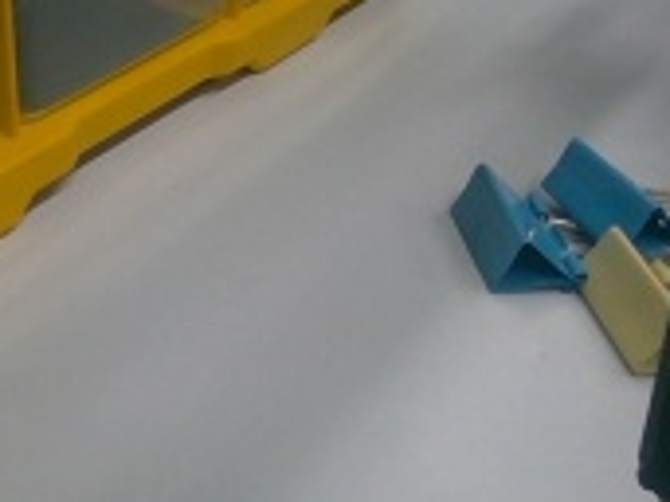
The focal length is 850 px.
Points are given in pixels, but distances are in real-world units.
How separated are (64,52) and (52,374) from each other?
0.351ft

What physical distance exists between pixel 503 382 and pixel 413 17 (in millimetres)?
236

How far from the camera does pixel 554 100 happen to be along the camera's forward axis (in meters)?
0.379

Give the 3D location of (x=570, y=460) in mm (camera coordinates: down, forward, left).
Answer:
(52, 225, -56)

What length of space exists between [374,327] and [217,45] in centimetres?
13.6

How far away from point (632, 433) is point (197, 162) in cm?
15.9

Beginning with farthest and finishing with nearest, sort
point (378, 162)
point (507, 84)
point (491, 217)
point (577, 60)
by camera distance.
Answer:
point (577, 60) → point (507, 84) → point (378, 162) → point (491, 217)

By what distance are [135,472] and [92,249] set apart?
0.084 m

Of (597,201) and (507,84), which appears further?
(507,84)

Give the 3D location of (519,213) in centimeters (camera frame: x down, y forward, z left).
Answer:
(-1.1, 27.5, -5.3)

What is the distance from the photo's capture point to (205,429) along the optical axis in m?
0.209

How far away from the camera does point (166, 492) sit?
0.632 ft

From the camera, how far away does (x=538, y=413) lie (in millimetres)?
235

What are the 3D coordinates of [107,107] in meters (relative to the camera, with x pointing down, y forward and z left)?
(-0.048, 0.278, 0.076)

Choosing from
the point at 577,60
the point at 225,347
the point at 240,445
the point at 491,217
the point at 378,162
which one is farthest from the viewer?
the point at 577,60

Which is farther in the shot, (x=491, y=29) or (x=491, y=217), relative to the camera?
(x=491, y=29)

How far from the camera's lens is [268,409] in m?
0.218

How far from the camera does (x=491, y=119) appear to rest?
0.357m

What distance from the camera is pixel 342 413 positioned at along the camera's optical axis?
0.222 metres

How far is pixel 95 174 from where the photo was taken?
283 mm

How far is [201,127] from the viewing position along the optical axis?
1.045 ft

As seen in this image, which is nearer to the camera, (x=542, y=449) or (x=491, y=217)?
(x=542, y=449)

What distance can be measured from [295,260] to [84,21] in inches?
4.00
